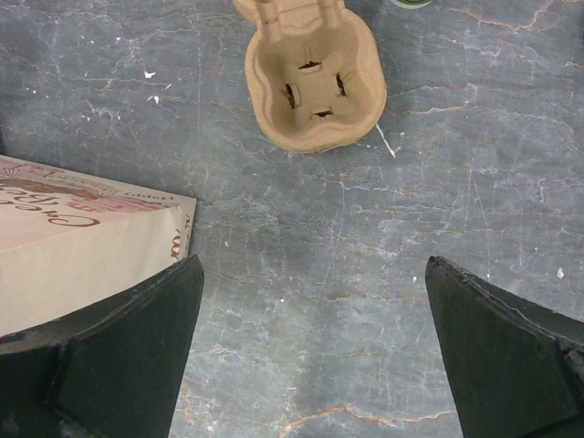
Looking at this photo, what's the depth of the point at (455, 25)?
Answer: Somewhere near 36.6 centimetres.
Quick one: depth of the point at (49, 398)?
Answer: Somewhere near 6.7 centimetres.
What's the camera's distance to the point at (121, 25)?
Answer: Its depth is about 39.6 centimetres.
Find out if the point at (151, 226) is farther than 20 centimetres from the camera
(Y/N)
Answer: Y
